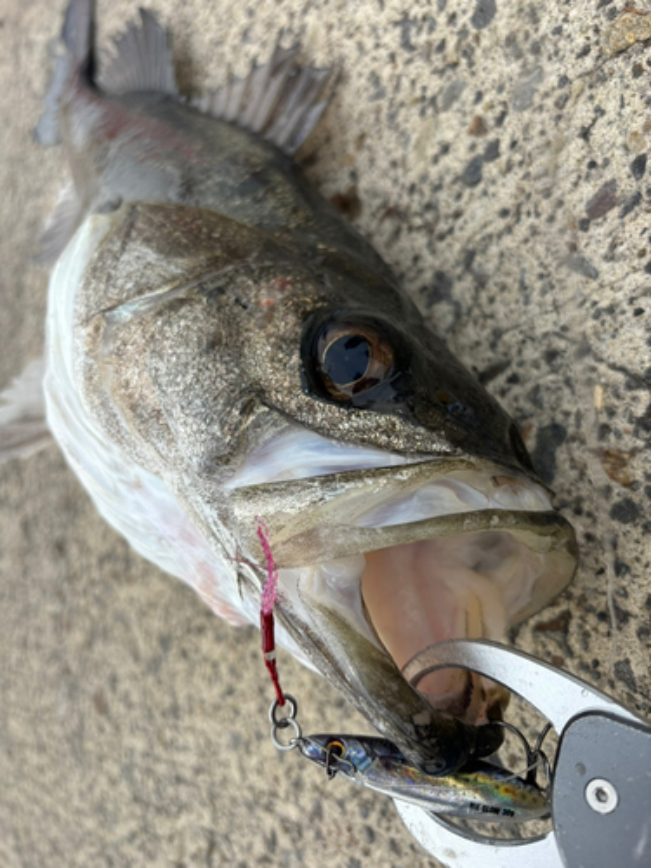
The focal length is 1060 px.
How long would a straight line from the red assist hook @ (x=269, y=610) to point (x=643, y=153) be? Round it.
About 15 centimeters apart.
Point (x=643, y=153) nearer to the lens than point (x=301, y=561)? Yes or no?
no
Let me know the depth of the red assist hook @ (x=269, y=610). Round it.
Roughly 23 centimeters from the viewpoint.
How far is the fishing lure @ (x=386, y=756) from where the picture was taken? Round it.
I'd say 22 centimeters.
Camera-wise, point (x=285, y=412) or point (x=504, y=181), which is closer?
That would be point (x=285, y=412).
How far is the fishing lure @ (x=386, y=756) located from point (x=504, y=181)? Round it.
Straight line: 17 centimeters.
